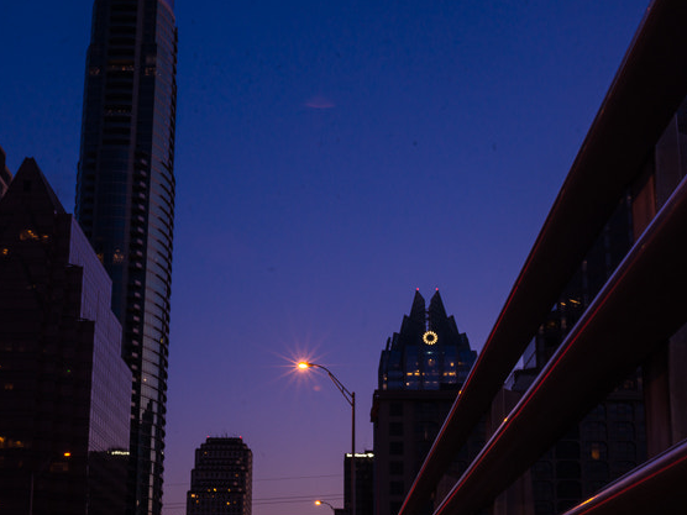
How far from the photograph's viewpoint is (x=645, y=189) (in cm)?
538

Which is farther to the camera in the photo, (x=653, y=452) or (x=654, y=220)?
(x=653, y=452)

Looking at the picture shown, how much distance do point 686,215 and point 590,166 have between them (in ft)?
6.43

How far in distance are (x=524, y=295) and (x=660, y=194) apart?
192cm

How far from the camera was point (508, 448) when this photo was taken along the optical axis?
24.7 ft

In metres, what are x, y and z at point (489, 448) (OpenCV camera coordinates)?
(1.11, 1.46, 7.84)

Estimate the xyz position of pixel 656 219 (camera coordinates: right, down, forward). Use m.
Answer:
(1.02, -0.12, 3.36)

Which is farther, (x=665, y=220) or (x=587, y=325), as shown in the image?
(x=587, y=325)

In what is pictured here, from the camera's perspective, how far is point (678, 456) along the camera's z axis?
126 inches

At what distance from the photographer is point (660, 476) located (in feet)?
11.3

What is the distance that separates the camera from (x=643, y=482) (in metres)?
3.65

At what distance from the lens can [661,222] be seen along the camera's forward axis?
3306mm

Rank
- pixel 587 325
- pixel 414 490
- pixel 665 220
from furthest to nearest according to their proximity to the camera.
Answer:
pixel 414 490
pixel 587 325
pixel 665 220

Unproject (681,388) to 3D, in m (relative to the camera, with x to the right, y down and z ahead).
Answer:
(1.61, 0.63, 4.94)

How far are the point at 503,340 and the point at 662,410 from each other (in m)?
2.83

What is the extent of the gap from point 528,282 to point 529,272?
0.16 m

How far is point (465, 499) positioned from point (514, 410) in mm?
3856

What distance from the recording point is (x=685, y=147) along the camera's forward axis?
525cm

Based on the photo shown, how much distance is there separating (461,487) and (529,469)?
3.70 ft

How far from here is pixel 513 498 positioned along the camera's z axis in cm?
1010

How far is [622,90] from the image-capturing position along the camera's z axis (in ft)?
14.1

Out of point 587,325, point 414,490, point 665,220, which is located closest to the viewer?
point 665,220

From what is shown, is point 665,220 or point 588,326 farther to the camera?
point 588,326
